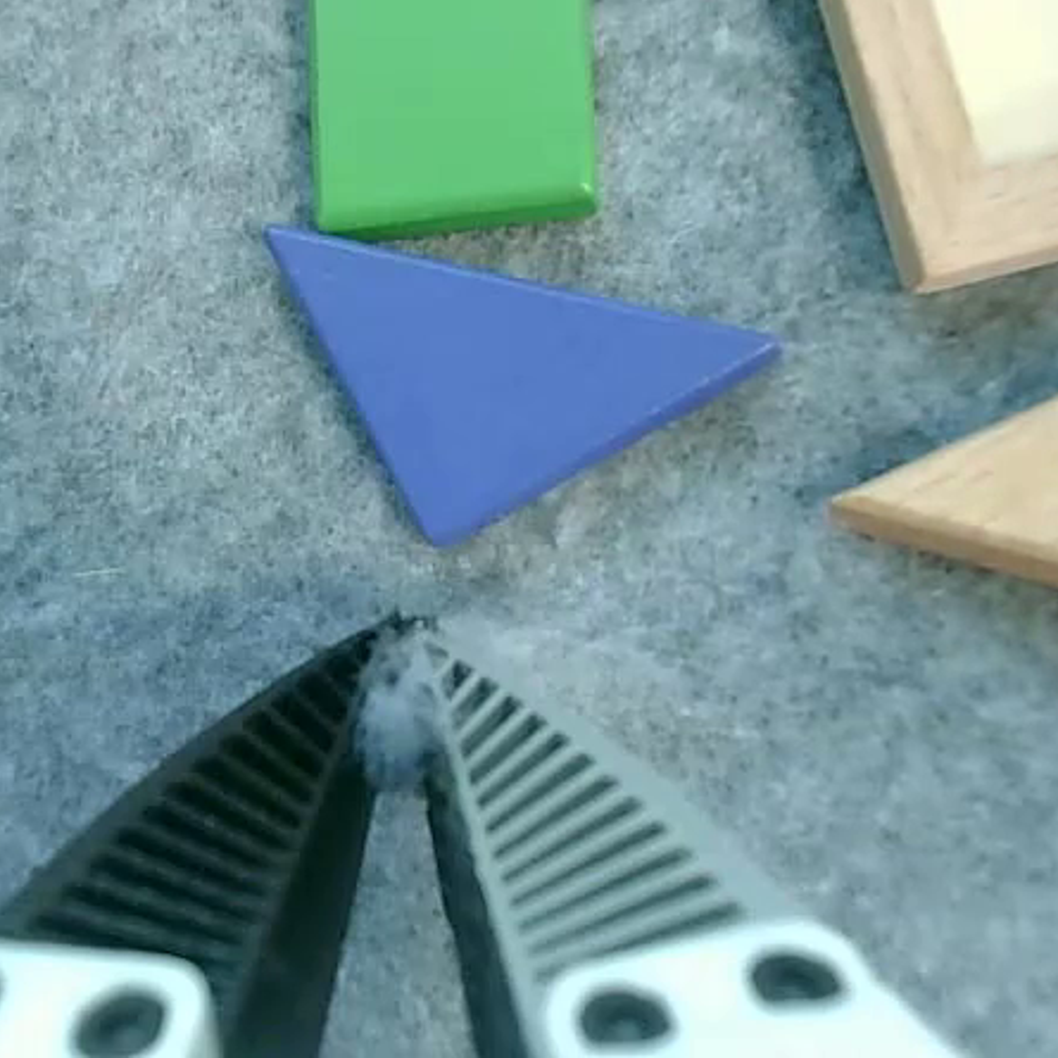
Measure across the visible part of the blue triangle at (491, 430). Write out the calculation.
Physical span ≈ 3.1 cm
Edges: (468, 535), (525, 280)
Span in pixels = sqrt((525 - 468)^2 + (535 - 280)^2) = 261 px
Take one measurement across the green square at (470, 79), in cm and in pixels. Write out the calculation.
Physical span ≈ 3.4 cm
Edges: (312, 88), (589, 73)
Span in pixels = sqrt((589 - 312)^2 + (88 - 73)^2) = 277 px
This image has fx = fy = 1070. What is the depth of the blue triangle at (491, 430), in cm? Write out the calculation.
Depth = focal length * physical span / span in pixels = 1070 * 3.1 / 261 = 12.7 cm
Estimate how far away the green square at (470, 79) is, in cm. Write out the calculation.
Depth = focal length * physical span / span in pixels = 1070 * 3.4 / 277 = 13.1 cm
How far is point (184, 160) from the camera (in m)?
0.146
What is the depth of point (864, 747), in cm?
12.3
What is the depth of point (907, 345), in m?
0.126
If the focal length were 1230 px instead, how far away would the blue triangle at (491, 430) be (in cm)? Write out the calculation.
Depth = focal length * physical span / span in pixels = 1230 * 3.1 / 261 = 14.6 cm
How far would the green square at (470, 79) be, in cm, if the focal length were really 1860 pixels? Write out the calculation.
Depth = focal length * physical span / span in pixels = 1860 * 3.4 / 277 = 22.8 cm
